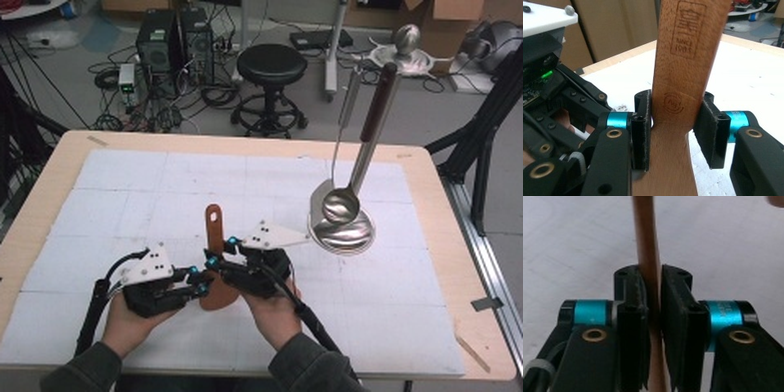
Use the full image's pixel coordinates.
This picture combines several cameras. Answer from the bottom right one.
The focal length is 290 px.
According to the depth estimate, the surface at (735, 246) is 26.6 centimeters from the camera.
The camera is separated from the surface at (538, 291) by 20.0 centimeters.
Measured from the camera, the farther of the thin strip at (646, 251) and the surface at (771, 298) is the surface at (771, 298).
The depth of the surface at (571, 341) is 6.7 centimeters.
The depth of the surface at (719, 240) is 26.9 centimeters.
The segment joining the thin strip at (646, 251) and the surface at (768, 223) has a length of 24.2 centimeters.
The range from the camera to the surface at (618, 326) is 7.8 centimeters.
